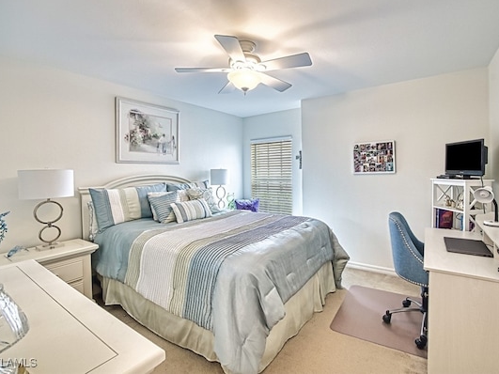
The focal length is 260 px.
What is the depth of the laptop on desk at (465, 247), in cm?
196.3
